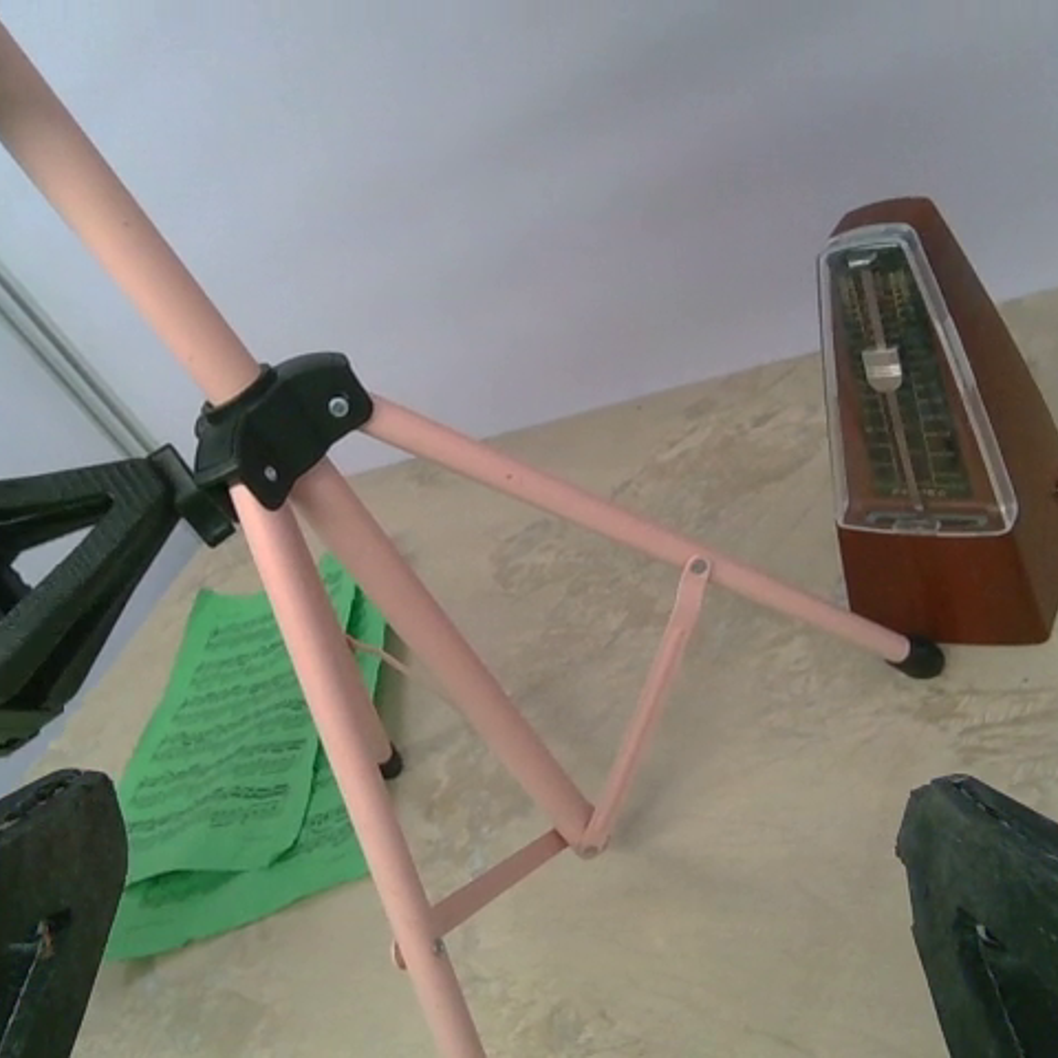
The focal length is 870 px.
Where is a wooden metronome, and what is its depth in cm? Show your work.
Pixel: (957, 494)
Opposite edges: (829, 433), (1048, 413)
Size in the image = sqrt((1048 - 829)**2 + (433 - 413)**2) = 220 px
Actual size ~ 10.1 cm
Depth = focal length * actual size / size in the image = 870 * 10.1 / 220 = 39.9 cm
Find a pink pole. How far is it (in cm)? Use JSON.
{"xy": [400, 428], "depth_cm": 27.6}
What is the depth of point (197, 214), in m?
0.76
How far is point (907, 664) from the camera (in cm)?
40.7
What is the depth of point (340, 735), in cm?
25.5
